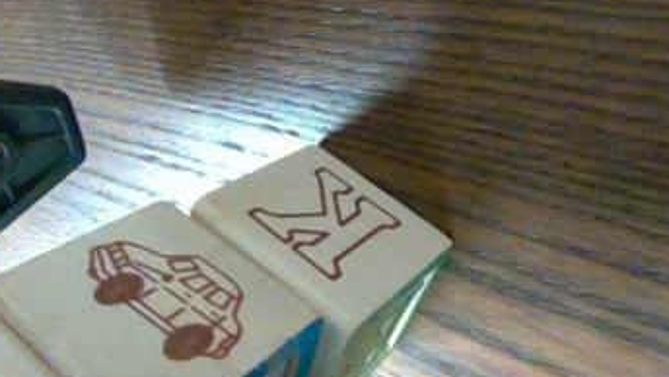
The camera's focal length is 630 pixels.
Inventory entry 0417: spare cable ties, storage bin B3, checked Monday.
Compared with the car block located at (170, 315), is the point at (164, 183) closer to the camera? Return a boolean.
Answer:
false
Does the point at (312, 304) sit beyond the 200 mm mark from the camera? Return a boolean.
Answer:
false
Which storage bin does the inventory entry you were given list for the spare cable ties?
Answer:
The spare cable ties are listed in storage bin B3.
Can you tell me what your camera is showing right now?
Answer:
Pale toy blocks, one printed with a car and another with a letter K, sit on a brown wood-grain surface with a dark object at the left edge.
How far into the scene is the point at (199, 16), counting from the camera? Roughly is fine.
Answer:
119 mm
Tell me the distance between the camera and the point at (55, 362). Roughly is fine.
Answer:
70 mm
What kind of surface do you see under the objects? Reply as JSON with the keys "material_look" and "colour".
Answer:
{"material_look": "wood grain", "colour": "brown"}
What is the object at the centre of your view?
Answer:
A block with the letter K
